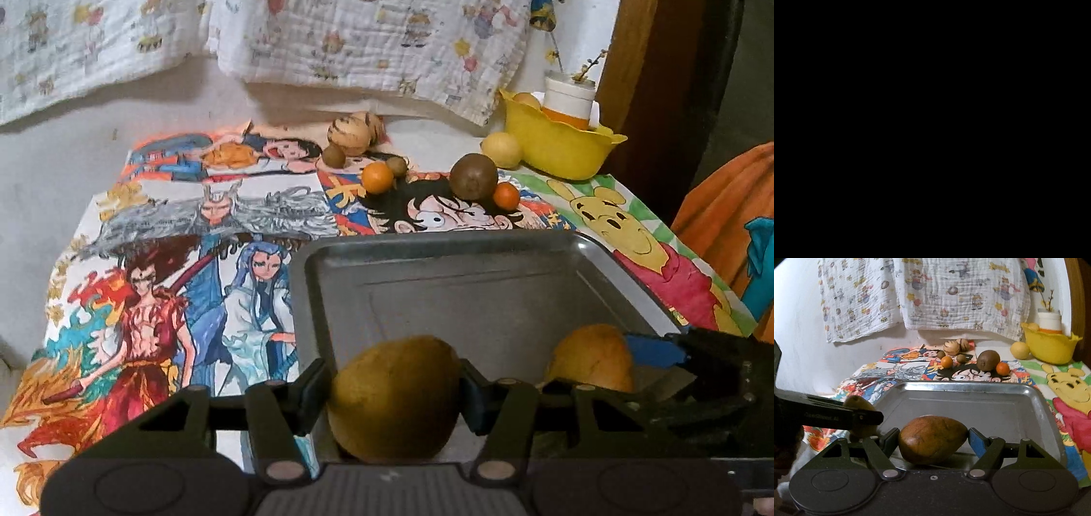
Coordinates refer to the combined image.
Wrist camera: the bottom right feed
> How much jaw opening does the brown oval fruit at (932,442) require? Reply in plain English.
Best guess: 6.1 cm.
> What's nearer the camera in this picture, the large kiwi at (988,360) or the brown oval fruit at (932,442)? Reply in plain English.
Pretty sure it's the brown oval fruit.
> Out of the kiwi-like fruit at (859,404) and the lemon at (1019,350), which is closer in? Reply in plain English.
The kiwi-like fruit.
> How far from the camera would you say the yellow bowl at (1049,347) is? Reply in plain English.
The camera is 29.9 cm from the yellow bowl at (1049,347).
